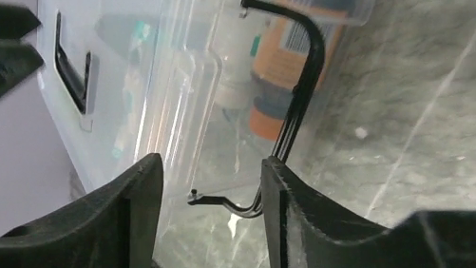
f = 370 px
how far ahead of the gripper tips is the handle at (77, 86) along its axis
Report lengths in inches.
3.1
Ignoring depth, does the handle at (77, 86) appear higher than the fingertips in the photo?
yes
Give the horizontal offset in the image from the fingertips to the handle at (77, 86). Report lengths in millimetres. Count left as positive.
+89
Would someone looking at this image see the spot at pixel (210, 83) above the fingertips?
yes
